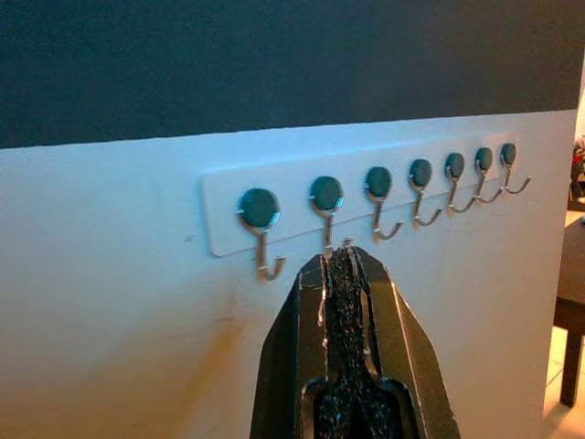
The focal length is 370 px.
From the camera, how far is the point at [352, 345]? 0.072 m
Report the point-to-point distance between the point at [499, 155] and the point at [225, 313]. 0.241 m
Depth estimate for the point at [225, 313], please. 0.147 m
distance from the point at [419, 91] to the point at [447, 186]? 0.064 m
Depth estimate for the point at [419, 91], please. 0.215 m
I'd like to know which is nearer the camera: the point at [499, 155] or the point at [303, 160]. the point at [303, 160]
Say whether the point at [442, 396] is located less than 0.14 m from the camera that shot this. yep
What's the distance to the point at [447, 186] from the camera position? 0.241 m
